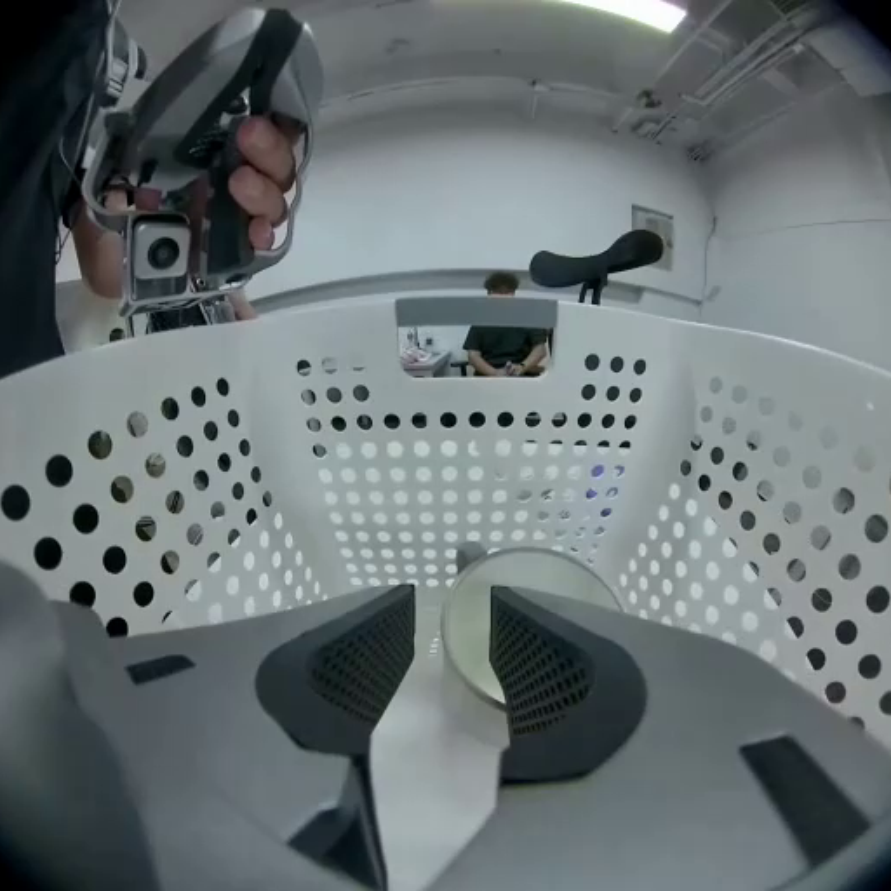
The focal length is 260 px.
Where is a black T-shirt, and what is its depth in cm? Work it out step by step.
Location: (498, 345)
Edges: (465, 348), (533, 348)
Span in the image = 533 - 465 = 68 px
Physical span ~ 46.3 cm
Depth = focal length * physical span / span in the image = 260 * 46.3 / 68 = 177.0 cm
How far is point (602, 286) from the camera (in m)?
0.50
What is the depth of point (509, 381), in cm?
13.5
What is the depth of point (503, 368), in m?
1.72
